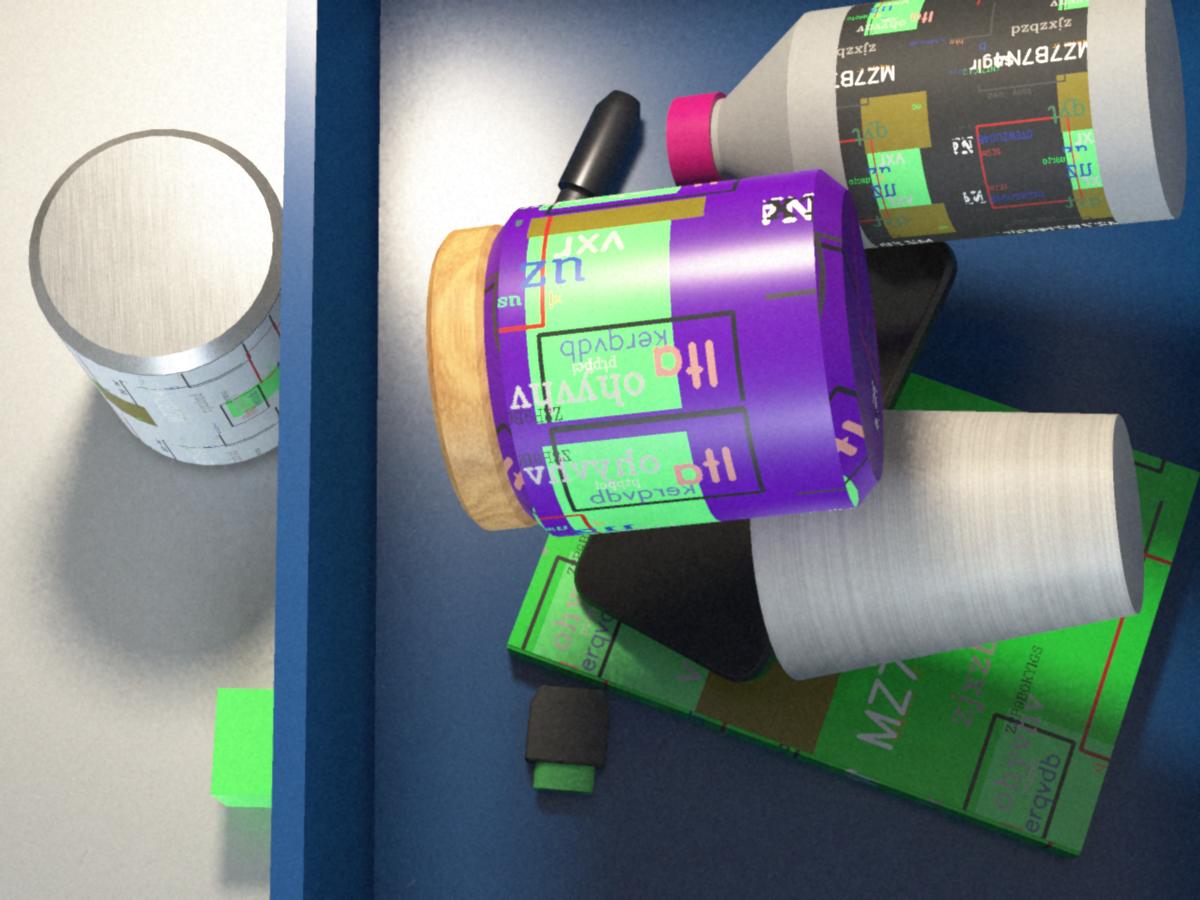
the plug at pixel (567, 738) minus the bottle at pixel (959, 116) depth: 10 centimeters
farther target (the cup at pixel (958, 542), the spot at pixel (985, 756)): The spot at pixel (985, 756)
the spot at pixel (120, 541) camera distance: 77 centimeters
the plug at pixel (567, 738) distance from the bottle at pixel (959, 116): 23 centimeters
